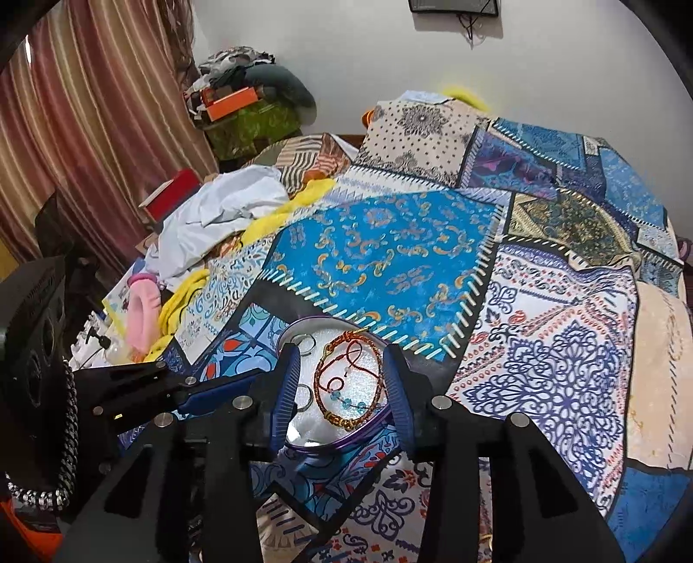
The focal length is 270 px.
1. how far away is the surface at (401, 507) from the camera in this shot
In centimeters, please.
10.5
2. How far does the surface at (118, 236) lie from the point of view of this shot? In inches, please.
47.3
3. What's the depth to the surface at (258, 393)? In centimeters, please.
8.5
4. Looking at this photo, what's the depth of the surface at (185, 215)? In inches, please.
27.9
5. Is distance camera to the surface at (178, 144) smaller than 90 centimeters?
No
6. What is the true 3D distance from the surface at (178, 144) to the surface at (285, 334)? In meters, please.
1.754
